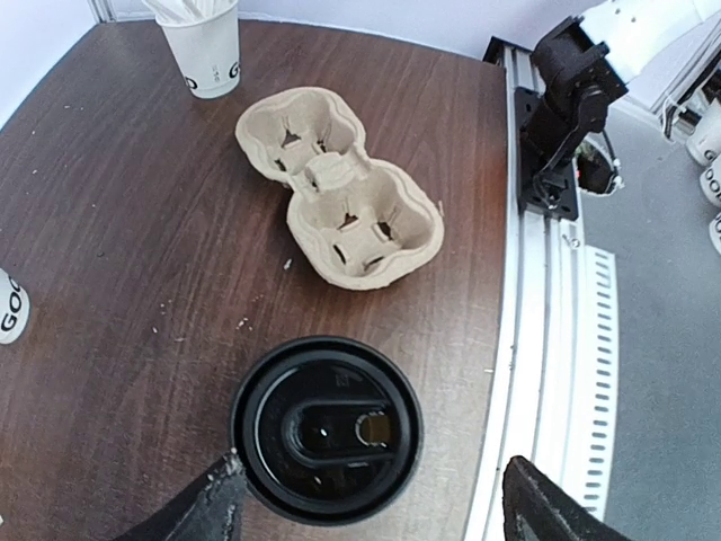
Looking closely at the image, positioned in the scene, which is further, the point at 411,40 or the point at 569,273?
the point at 411,40

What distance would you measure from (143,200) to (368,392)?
302 millimetres

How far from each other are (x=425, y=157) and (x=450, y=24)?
280mm

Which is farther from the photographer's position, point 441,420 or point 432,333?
point 432,333

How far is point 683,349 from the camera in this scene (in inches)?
12.15

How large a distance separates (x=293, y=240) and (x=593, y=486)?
13.20 inches

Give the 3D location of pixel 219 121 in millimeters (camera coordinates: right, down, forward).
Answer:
(-164, -174, 365)

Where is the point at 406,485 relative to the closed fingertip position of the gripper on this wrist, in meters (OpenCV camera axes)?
(0.015, 0.041, 0.065)

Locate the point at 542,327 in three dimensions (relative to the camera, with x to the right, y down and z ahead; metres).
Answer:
(0.149, 0.040, 0.306)

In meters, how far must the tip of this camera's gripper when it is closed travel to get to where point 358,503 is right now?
0.061

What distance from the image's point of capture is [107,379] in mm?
253

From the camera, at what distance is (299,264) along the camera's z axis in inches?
12.13

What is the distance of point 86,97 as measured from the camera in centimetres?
37.3

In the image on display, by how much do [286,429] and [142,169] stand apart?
327mm

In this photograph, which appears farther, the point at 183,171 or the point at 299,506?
the point at 183,171

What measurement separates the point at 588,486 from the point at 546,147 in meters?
0.330

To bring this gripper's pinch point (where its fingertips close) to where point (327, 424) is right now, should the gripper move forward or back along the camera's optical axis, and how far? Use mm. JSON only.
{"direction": "forward", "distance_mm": 56}

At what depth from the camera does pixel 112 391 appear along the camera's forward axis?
0.250 metres

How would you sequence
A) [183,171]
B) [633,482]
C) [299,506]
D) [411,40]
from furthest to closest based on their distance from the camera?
[411,40], [183,171], [633,482], [299,506]

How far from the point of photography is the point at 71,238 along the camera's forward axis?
0.970 feet

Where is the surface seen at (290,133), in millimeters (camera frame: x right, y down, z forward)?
(-79, -145, 347)

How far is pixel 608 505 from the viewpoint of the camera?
0.246m

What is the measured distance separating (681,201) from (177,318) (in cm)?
61.1

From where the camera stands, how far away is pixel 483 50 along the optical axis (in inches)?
19.65

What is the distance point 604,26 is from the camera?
0.231m

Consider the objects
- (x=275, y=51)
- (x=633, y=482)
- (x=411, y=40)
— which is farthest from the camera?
(x=411, y=40)

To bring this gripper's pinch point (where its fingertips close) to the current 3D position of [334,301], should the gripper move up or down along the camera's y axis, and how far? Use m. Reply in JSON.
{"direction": "up", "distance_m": 0.037}
